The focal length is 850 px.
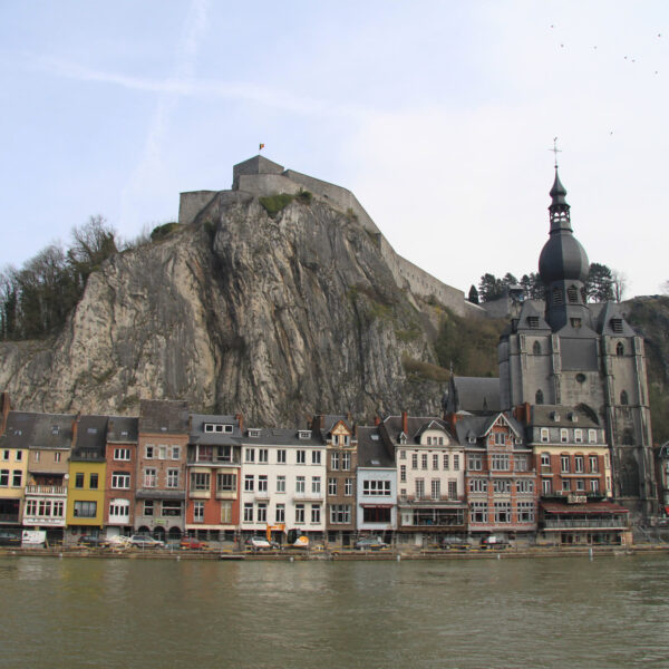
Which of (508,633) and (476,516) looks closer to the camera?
(508,633)

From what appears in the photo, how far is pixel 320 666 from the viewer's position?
23469 mm

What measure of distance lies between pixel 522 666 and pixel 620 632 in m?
6.90

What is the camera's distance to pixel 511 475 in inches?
2569

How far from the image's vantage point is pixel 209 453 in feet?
197

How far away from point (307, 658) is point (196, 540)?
3235 centimetres

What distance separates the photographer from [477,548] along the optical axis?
58781 millimetres

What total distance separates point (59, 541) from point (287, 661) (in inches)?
1426

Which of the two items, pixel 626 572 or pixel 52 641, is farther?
pixel 626 572

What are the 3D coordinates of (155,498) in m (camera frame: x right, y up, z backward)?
(-12.19, -11.21, -58.06)

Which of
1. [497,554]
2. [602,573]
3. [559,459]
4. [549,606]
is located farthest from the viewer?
[559,459]

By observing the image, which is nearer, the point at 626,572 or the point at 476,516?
the point at 626,572

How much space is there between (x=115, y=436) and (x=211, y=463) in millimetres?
6926

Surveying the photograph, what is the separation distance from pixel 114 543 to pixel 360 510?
1826 centimetres

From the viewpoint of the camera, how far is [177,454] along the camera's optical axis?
5950 cm

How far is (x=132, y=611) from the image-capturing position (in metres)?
30.5

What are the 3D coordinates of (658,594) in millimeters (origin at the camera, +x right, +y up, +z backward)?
(14419, -11590, -37938)

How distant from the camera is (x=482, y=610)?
1291 inches

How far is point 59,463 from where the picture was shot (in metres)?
58.3

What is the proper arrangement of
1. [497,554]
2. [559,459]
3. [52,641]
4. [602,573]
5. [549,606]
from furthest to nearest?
[559,459] > [497,554] > [602,573] > [549,606] > [52,641]

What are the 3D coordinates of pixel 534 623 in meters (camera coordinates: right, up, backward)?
(7.10, -10.26, -30.22)

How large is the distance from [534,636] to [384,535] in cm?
3396

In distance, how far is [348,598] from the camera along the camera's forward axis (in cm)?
3516
